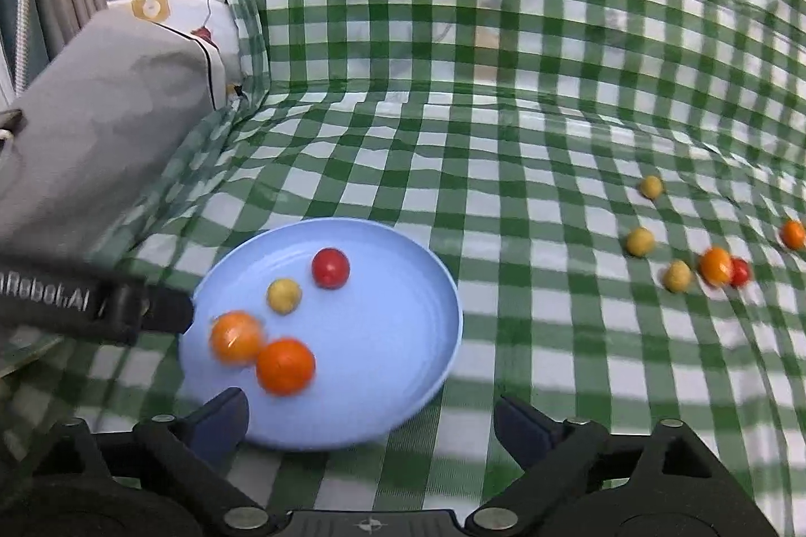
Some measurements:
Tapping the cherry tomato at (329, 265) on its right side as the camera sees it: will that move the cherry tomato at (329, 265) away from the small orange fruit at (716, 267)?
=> yes
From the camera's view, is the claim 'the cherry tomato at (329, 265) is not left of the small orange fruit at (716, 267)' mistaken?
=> yes
